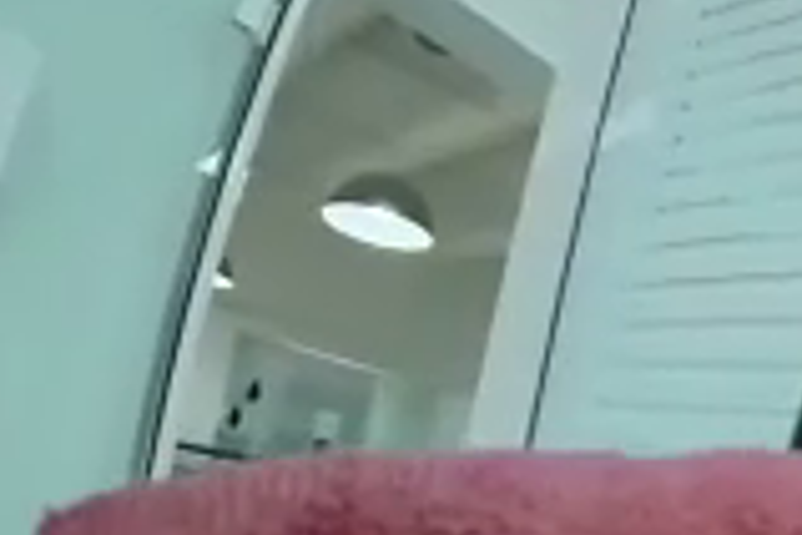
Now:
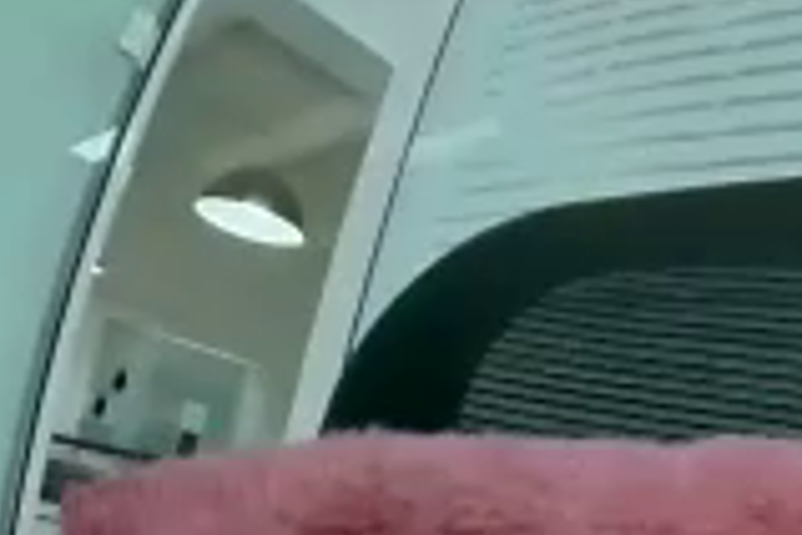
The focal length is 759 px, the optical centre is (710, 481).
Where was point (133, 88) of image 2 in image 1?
[251, 71]
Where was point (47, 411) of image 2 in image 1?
[172, 419]
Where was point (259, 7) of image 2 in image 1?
out of view
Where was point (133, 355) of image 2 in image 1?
[266, 366]
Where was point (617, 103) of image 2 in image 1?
out of view
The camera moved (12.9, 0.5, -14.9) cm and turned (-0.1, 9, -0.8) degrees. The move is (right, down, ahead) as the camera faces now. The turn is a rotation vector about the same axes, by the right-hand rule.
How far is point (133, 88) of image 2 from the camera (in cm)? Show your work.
In image 1: (251, 71)
Lens distortion: too large to triangulate
Depth by eye: about 105.3 cm
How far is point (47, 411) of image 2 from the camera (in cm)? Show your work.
In image 1: (172, 419)
Lens distortion: too large to triangulate
Depth by eye: about 102.5 cm
